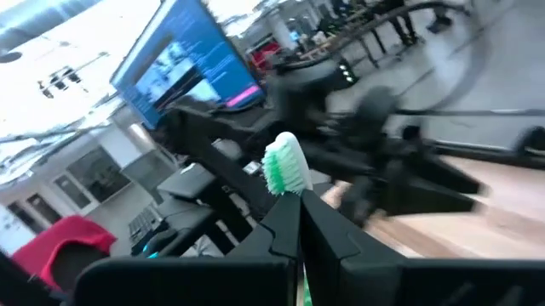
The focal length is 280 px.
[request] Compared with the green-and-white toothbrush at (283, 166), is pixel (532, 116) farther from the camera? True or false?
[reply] true
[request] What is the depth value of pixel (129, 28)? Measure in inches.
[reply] 159.6 in
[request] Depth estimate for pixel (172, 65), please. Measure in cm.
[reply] 99.3 cm
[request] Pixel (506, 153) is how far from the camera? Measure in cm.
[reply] 46.6 cm
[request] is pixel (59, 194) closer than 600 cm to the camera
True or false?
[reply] true
